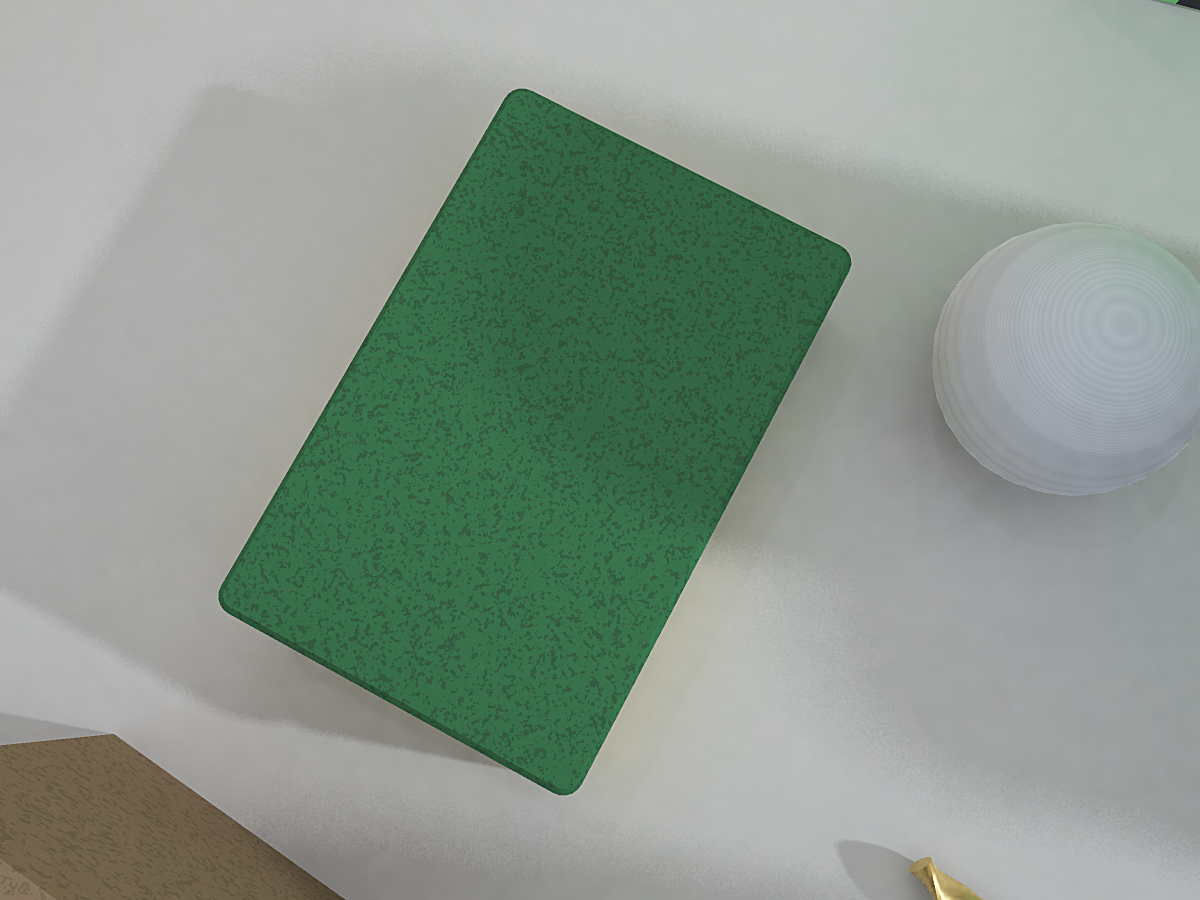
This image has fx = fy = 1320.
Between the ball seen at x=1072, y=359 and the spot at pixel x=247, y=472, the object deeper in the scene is the spot at pixel x=247, y=472.
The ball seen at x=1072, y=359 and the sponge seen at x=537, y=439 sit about 78 mm from each other.
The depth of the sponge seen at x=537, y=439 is 197 mm.
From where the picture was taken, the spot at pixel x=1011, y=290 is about 195 mm away.
